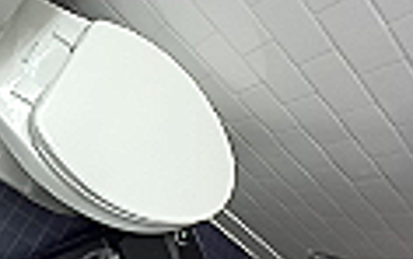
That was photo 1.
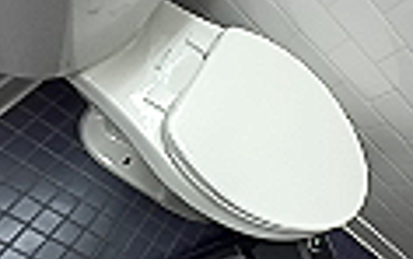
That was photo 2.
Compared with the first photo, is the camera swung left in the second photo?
Yes

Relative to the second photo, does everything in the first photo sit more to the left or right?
Left

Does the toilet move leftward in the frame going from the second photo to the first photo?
Yes

